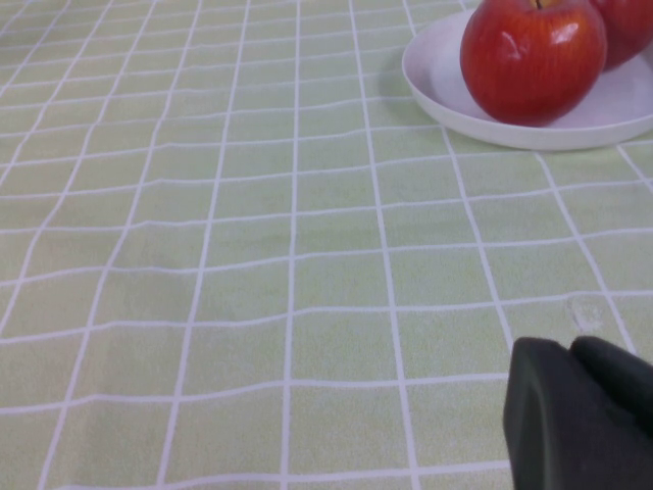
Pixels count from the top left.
Question: I'd like the distance from the camera to the point at <60, 457>. Report lengths in centimetres.
Answer: 24.1 centimetres

Question: how far away is the point at <422, 434> from the camera in this shot
Report lengths in centimetres.
Answer: 23.3 centimetres

Question: does the point at <100, 453> exceed 14 centimetres in distance from the camera
Write 1 for yes and 0 for no.
Answer: 1

